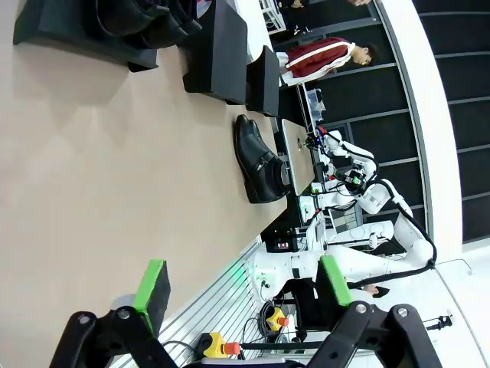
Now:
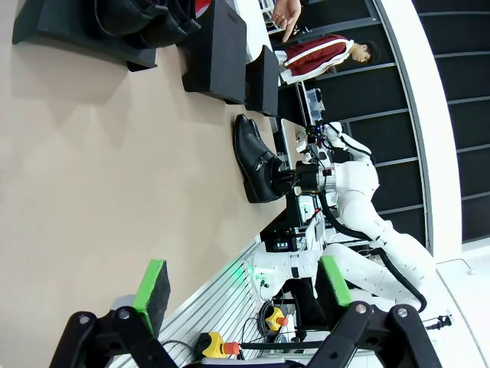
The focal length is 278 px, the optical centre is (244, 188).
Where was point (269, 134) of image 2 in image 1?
[270, 134]
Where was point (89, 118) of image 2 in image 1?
[90, 119]
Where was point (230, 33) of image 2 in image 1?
[231, 33]
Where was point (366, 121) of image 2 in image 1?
[367, 121]
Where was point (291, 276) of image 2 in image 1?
[292, 276]
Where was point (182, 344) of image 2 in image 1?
[183, 344]
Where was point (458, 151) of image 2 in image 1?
[458, 151]
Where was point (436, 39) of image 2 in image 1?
[437, 39]
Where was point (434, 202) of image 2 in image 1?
[435, 202]
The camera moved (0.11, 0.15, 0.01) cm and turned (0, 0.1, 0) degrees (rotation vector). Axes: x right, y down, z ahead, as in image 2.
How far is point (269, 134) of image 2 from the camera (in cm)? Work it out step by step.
Match in image 1: (270, 134)
Lens distortion: small
Corrected for the turn = (270, 134) rotated by (0, -0.1, 0) degrees = (270, 134)
Disparity in x = 270 - 269 = 1 px, too small to triangulate
Estimated depth: about 118.5 cm
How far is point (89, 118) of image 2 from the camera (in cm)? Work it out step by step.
Match in image 1: (90, 119)
Lens distortion: too large to triangulate
Estimated depth: about 33.0 cm
